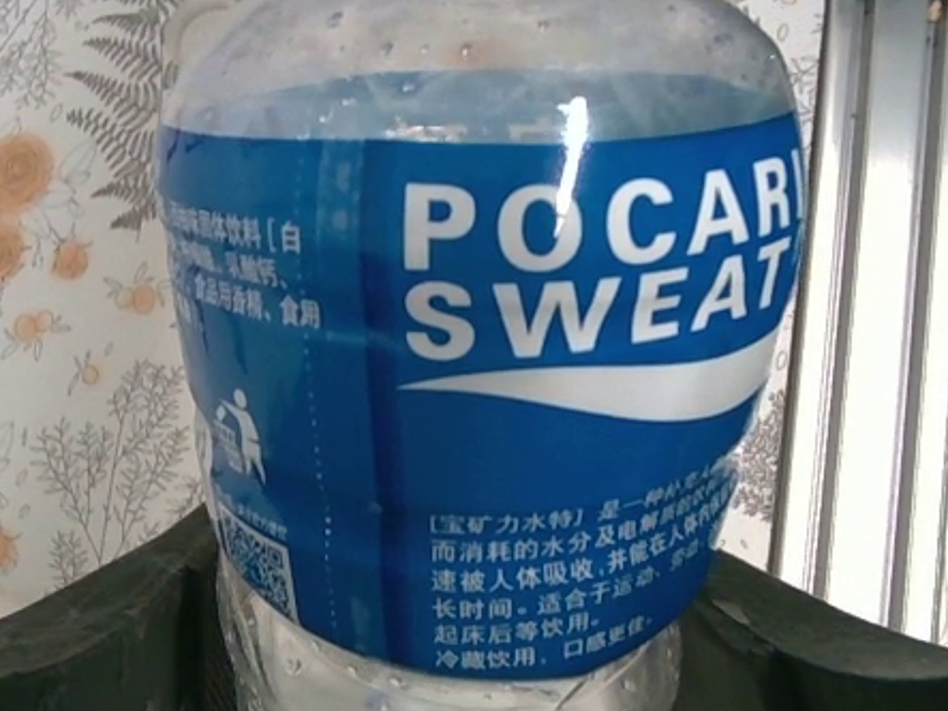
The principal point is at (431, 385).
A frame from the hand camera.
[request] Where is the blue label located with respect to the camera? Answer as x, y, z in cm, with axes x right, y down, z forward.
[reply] (0.3, -0.2, 6.4)
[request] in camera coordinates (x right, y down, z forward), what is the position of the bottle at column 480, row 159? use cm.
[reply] (0.3, -1.6, 6.0)
